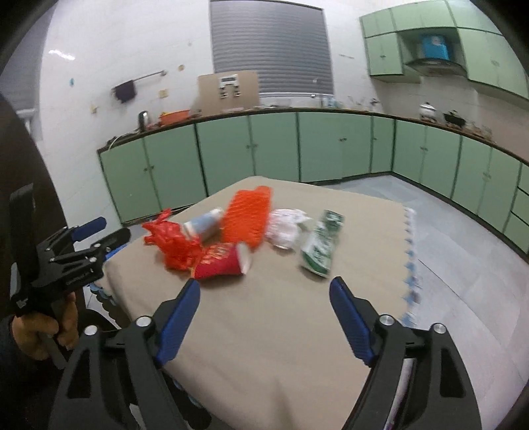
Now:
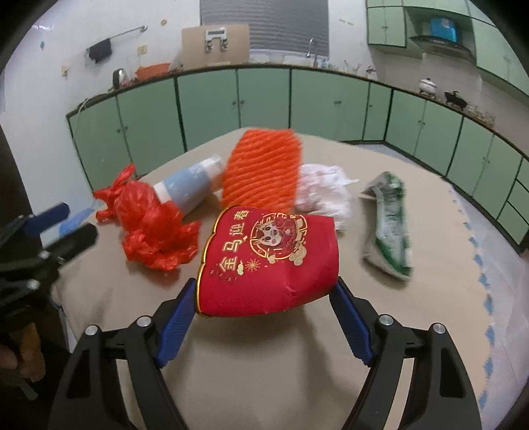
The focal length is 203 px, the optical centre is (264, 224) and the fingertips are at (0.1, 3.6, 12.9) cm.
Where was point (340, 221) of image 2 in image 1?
[287, 243]
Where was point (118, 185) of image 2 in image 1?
[160, 222]
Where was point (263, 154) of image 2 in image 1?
[247, 206]
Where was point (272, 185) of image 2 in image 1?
[251, 224]
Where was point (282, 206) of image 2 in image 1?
[256, 236]
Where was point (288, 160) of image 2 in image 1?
[262, 209]
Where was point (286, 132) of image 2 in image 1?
[262, 191]
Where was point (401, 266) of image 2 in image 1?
[322, 269]
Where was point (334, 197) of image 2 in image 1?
[287, 230]
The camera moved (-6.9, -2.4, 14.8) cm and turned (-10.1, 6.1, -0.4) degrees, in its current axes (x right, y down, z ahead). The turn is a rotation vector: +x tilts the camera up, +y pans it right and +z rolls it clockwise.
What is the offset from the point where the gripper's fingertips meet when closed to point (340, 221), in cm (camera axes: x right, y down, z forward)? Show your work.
Match in image 1: (287, 243)
Lens distortion: small
With the camera's turn undone = (287, 243) rotated by (10.1, -6.1, 0.4) degrees = (265, 207)
Disparity in x = 265 - 340 = -75 px
Pixels from centre = 265 - 264 = 1 px
Depth = (focal length * move right - pixels from centre * move ahead) / disparity = (203 * (-6.9) - 1 * 14.8) / (-75) = (-1400.7 - 14.8) / (-75) = -1415.5 / (-75) = 18.9 cm
Right of the camera: about 7.4 cm
Down from the camera: about -0.3 cm
Offset = (right, down, depth) - fingertips = (7.4, -0.3, 18.9) - (0.1, 3.6, 12.9) = (7.3, -3.9, 6.0) cm
Would closing now pinch that exact spot? no
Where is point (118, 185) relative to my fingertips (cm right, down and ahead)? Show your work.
Match in image 1: (160, 222)
Lens distortion: too large to triangulate
Estimated depth: about 21.2 cm
Right of the camera: about -19.2 cm
Down from the camera: about -5.1 cm
Offset = (right, down, depth) - fingertips = (-19.2, -5.1, 21.2) - (0.1, 3.6, 12.9) = (-19.3, -8.7, 8.3) cm
Would closing now pinch that exact spot? no
